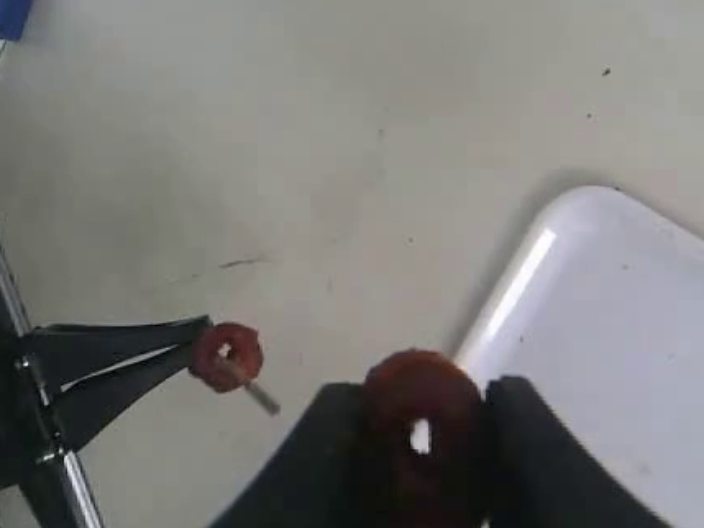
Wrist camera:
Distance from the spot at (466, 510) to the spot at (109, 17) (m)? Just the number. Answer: 0.826
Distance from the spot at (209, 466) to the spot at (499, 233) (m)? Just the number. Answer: 0.248
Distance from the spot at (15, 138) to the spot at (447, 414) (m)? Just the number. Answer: 0.991
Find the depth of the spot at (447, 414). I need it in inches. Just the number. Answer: 4.3
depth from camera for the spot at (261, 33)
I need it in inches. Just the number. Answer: 22.7
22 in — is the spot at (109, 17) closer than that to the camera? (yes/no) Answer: No
